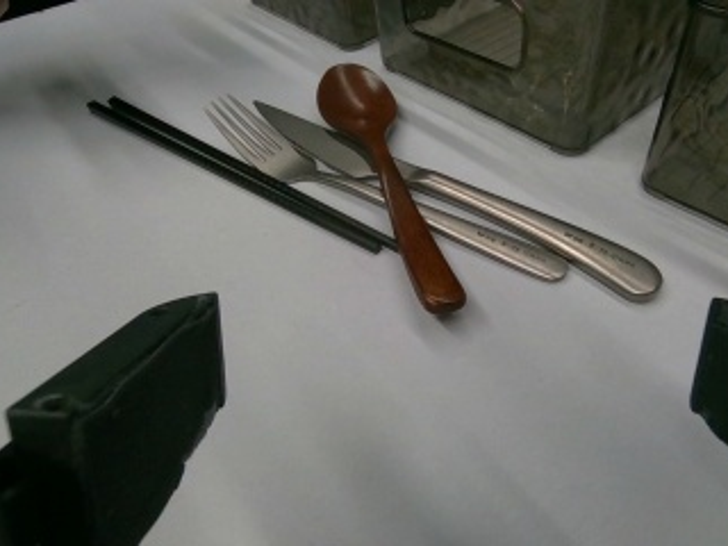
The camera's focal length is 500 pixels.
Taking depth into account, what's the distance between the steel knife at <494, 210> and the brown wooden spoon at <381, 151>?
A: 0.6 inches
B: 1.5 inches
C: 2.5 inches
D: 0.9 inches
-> C
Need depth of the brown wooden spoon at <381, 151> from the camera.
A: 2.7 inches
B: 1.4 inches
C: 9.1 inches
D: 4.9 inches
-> C
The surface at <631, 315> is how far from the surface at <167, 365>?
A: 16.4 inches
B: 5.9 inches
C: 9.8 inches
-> B
